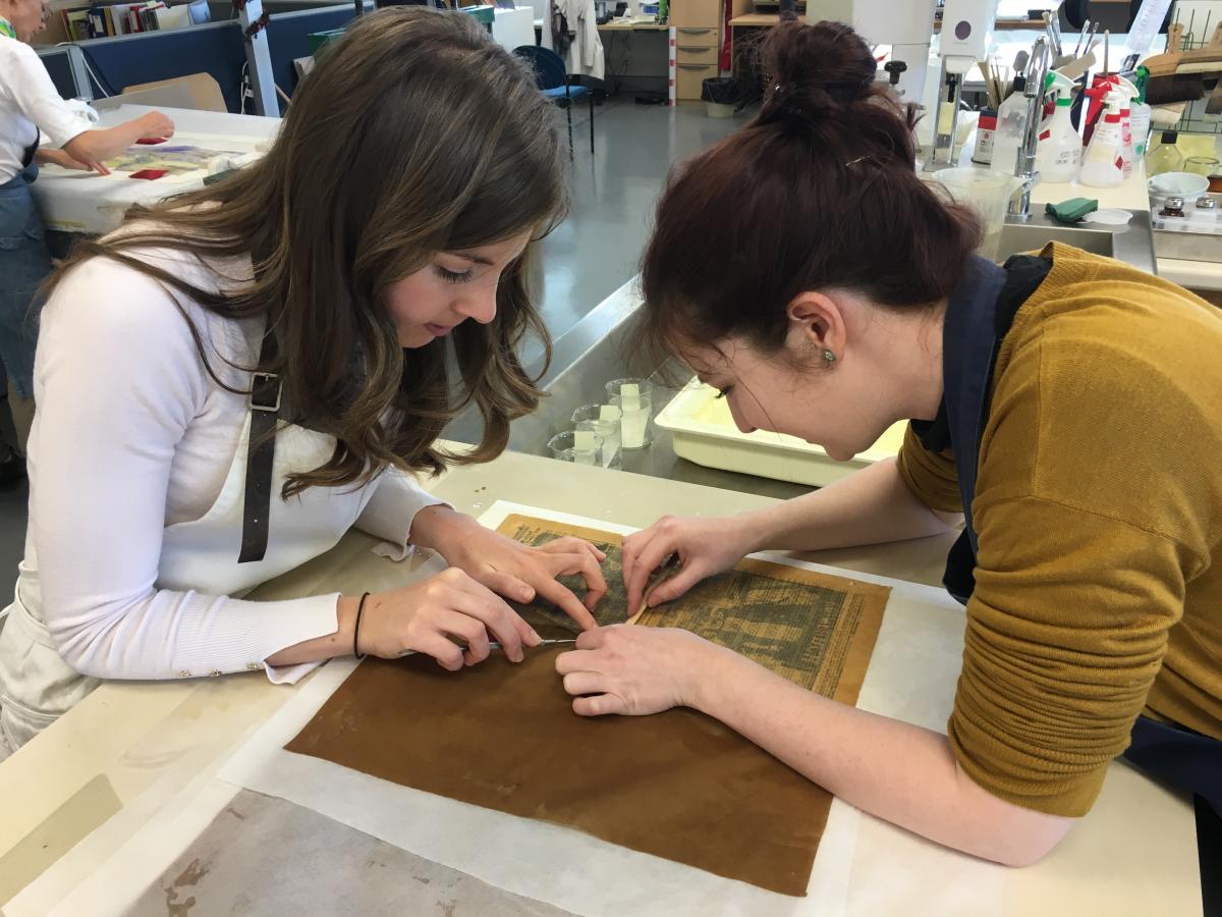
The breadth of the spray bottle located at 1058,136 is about 0.08 m.
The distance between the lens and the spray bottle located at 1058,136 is 2.35 m.
